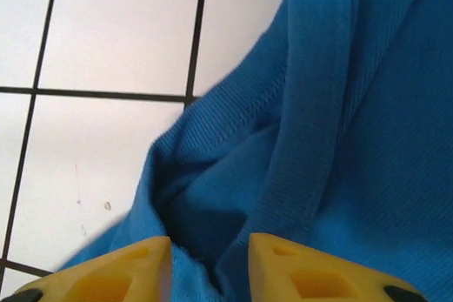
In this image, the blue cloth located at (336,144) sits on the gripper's right.
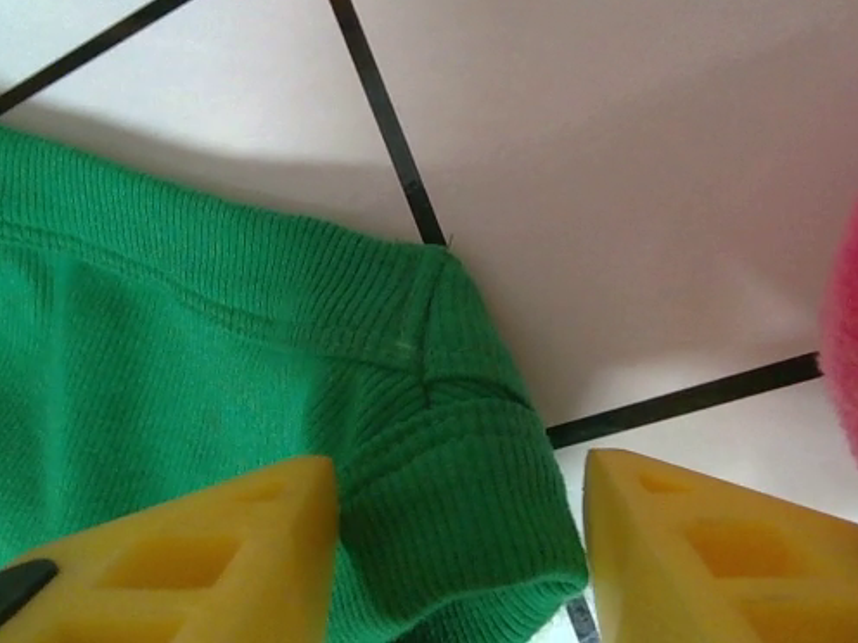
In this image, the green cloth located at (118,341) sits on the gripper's left.
